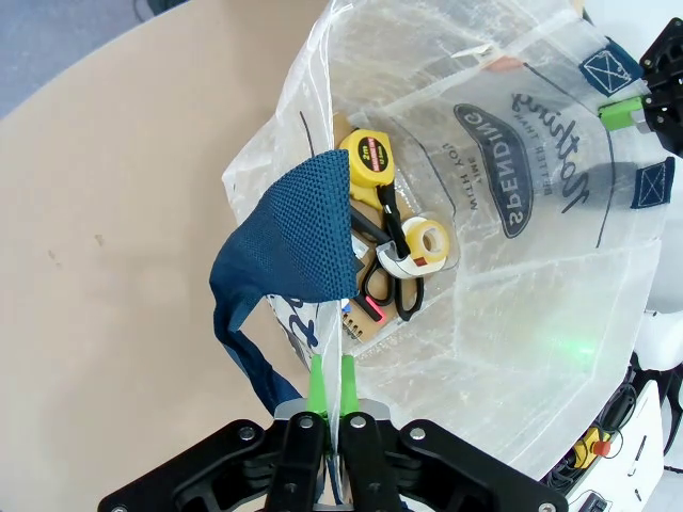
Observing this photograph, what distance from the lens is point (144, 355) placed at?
0.353m

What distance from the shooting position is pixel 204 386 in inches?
14.72

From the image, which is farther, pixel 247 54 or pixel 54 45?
pixel 54 45

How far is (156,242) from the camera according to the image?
1.161 ft

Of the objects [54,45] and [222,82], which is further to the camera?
[54,45]

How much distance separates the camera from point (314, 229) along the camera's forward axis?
10.3 centimetres

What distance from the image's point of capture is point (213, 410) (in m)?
0.377

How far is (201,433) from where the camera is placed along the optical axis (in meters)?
0.373

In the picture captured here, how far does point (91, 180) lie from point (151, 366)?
0.203m

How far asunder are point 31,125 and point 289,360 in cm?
39.9

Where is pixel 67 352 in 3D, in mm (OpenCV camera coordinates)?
(-296, 80, 324)

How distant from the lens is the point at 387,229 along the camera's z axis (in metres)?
0.289

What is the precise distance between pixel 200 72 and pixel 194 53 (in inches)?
0.98

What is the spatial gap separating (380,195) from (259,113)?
0.188 meters

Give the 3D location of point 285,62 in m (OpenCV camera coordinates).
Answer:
(-0.070, -0.235, 0.375)

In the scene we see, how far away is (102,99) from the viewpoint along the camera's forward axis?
32.3 cm
